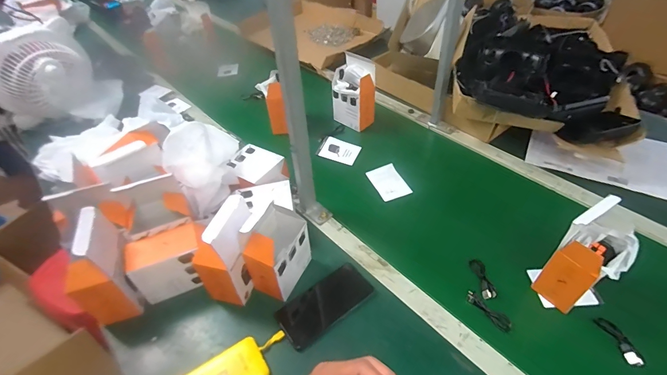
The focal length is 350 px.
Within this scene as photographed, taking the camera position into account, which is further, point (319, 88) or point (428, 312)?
point (319, 88)

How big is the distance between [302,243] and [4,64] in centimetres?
83.4

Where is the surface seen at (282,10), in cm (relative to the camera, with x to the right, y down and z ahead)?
(-6.8, -23.8, 46.4)

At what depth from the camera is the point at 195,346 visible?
52.7 cm

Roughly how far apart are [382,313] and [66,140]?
81.2cm

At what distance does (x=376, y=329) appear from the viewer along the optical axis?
541 millimetres

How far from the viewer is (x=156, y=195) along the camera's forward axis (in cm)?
58.0

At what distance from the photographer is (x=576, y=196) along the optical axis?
28.30 inches

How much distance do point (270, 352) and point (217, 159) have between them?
1.255ft

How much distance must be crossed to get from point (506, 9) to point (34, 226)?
168.8 centimetres

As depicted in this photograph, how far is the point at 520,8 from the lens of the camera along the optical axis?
1796 mm

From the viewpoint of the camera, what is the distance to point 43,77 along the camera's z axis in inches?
34.22

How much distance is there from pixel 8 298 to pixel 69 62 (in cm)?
101.2

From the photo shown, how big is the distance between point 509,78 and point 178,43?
3.493ft

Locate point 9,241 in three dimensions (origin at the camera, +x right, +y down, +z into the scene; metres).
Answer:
(-1.124, 0.186, 1.197)

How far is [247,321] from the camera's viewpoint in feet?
1.817

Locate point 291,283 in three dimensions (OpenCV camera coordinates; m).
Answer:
(-0.070, 0.162, 0.581)

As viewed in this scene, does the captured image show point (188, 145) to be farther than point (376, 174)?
No

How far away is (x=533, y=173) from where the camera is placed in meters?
0.765

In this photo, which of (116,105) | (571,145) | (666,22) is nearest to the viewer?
(571,145)

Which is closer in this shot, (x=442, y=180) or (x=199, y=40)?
(x=442, y=180)

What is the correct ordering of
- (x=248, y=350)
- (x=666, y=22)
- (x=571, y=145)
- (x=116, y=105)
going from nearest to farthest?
(x=248, y=350), (x=571, y=145), (x=116, y=105), (x=666, y=22)

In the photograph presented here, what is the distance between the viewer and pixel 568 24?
1.014m
